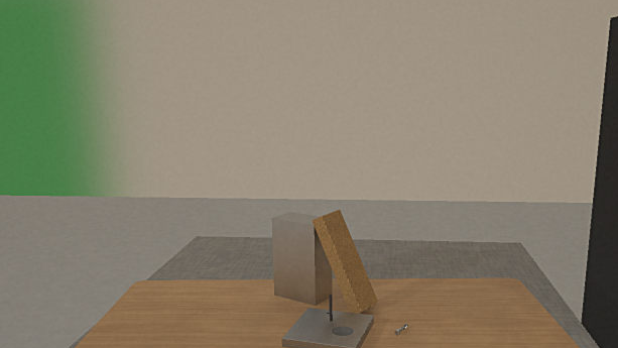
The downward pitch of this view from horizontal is 10 degrees.
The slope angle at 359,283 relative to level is 63 degrees.
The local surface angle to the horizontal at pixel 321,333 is 0 degrees.
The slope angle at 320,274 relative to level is 90 degrees.
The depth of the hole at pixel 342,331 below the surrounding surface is 0.9 cm.
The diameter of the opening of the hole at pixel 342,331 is 3.1 cm.
